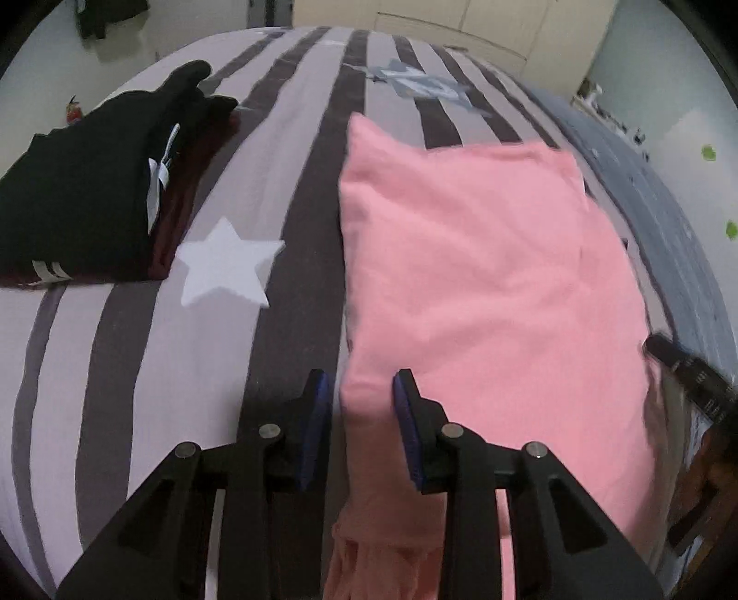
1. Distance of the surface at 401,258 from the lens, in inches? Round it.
About 6 in from the camera.
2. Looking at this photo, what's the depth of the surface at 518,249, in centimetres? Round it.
Somewhere near 17 cm.
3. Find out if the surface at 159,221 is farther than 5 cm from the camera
yes
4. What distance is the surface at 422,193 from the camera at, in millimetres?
176 mm.
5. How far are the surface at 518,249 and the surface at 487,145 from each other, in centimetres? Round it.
About 13 cm.
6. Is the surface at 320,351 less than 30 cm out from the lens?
yes
